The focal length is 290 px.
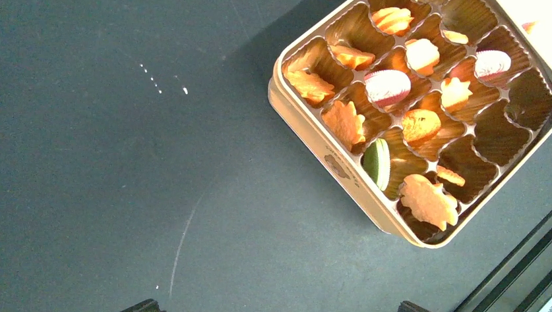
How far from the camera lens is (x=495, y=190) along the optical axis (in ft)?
0.694

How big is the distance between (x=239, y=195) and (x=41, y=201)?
154 mm

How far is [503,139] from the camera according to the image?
238 mm

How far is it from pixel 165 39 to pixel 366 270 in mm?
266

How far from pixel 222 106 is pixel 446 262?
25.0 cm

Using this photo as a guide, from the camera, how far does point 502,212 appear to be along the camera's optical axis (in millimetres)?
274

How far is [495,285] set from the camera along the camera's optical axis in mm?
268

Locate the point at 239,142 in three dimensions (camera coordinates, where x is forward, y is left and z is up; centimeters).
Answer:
(24.5, 3.1, 1.1)

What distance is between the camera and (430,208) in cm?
20.7

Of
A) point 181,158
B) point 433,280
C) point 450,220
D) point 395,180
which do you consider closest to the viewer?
point 450,220

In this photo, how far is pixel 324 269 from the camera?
0.248m

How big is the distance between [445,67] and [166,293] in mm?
291

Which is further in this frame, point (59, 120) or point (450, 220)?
point (59, 120)

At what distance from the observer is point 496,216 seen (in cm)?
27.3

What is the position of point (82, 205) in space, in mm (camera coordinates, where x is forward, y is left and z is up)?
(227, 154, -39)

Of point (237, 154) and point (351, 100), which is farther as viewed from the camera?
point (237, 154)

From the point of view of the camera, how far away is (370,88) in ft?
0.719

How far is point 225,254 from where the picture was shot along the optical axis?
0.782 feet

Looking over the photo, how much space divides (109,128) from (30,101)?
6.3 cm

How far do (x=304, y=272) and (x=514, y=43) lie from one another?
10.08 inches

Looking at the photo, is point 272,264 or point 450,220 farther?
point 272,264

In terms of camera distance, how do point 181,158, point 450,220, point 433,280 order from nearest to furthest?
point 450,220 < point 181,158 < point 433,280

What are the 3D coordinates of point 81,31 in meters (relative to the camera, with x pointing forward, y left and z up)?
(0.235, 0.159, 0.102)
